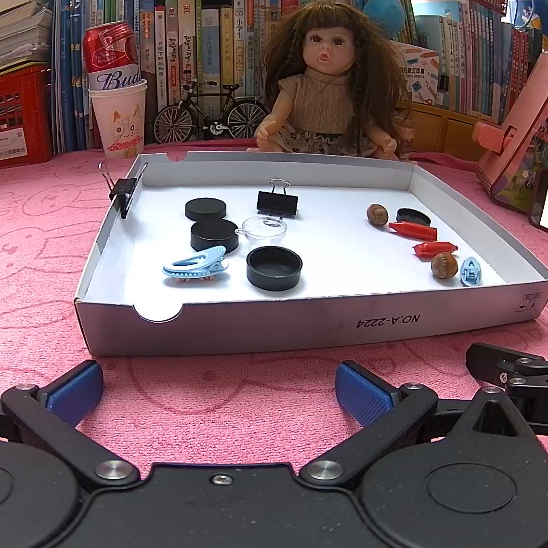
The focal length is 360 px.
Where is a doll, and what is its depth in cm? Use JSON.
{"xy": [334, 84], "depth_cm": 38.9}
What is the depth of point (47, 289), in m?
0.21
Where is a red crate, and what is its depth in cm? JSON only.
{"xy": [13, 100], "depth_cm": 40.1}
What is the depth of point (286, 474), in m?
0.06
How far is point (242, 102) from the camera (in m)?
0.48
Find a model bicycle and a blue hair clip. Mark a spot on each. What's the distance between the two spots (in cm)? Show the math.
Model bicycle: at (176, 122), depth ≈ 47.8 cm
Blue hair clip: at (203, 265), depth ≈ 20.9 cm
Offset across the image ≈ 22.4 cm
Depth offset = 47.8 - 20.9 = 26.9 cm
Total distance = √(offset across the image² + depth offset²) = √(22.4² + 26.9²) = 35.0 cm
